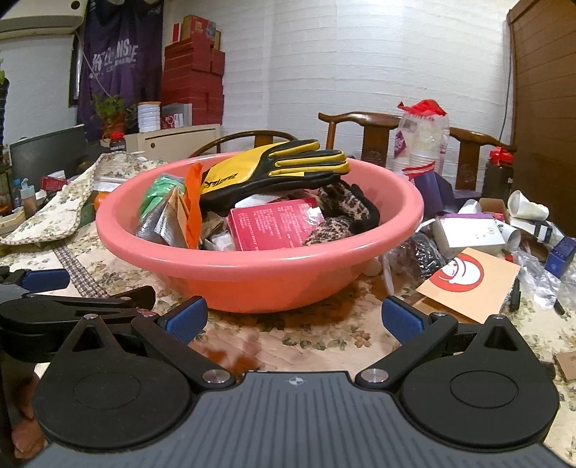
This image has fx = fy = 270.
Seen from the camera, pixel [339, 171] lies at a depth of 11 inches.
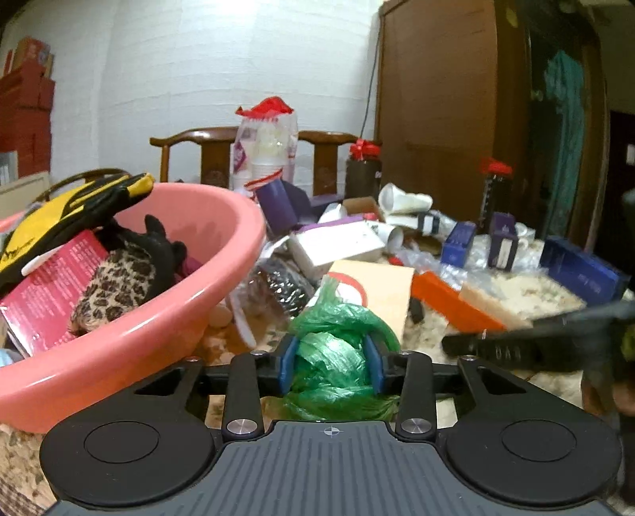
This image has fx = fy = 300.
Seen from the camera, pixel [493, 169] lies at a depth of 22 inches.
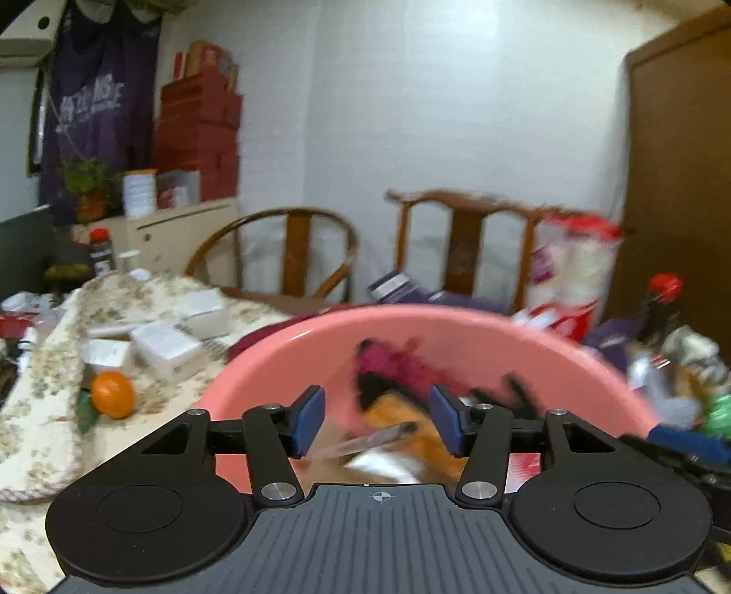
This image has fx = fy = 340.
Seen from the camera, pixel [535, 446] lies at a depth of 3 inches.
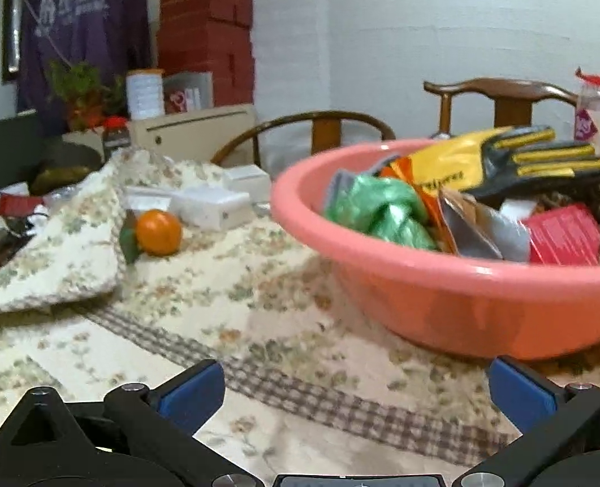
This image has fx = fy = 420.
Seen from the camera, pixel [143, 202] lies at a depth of 21 inches.
